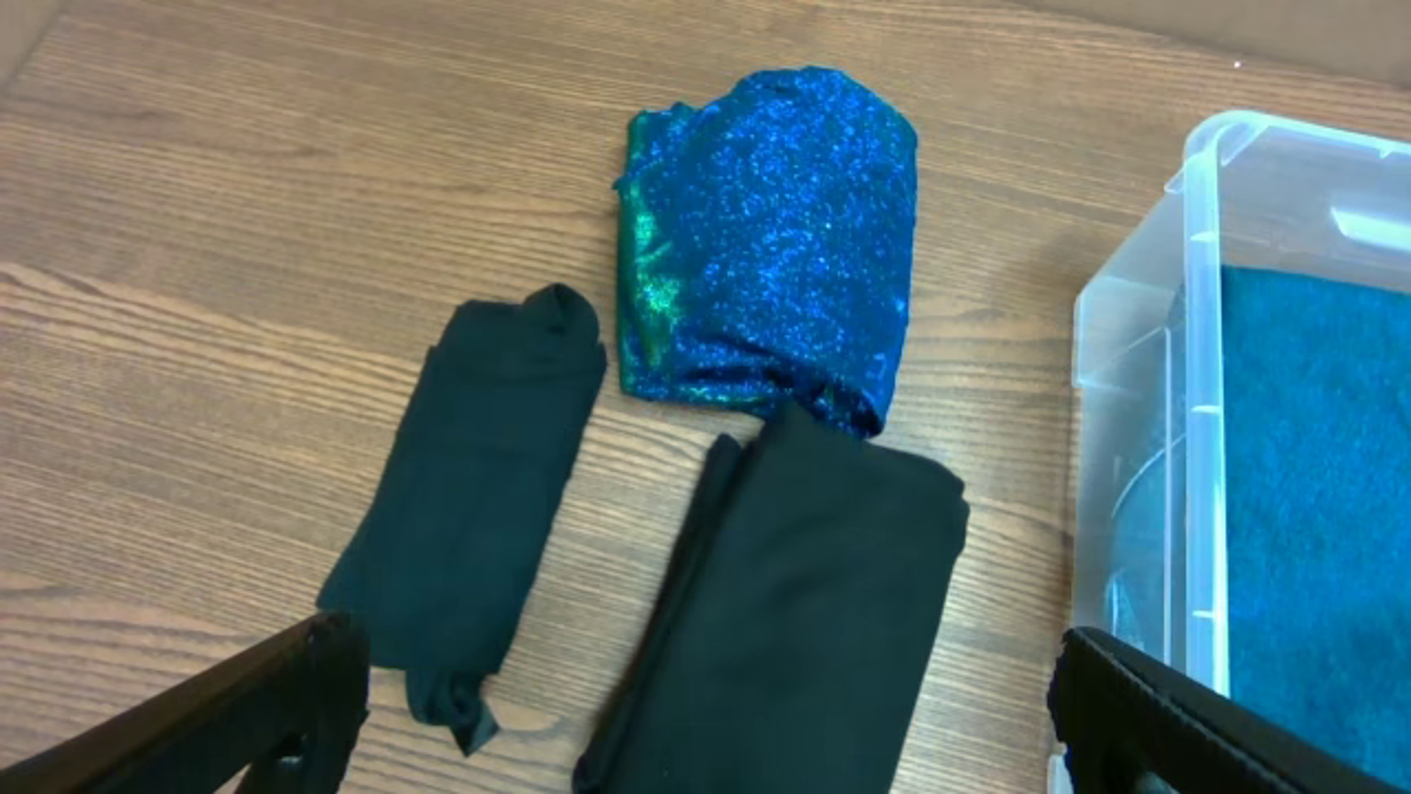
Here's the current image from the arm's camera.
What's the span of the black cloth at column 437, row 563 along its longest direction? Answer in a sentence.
I'd guess 18.6 cm.
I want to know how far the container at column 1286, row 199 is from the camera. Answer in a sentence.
Its depth is about 35.2 cm.
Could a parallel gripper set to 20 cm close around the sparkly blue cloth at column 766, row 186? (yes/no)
Yes.
